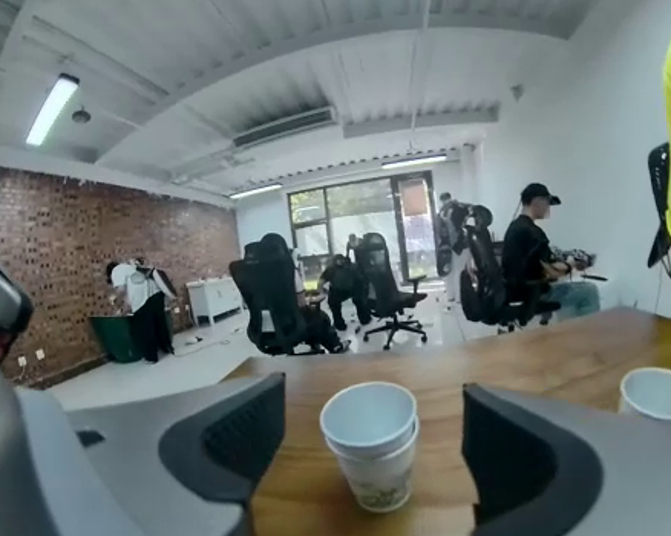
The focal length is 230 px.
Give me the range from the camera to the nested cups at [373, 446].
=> 0.13 metres
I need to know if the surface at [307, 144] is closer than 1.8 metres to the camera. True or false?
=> false
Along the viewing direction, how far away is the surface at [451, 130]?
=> 3.29 metres
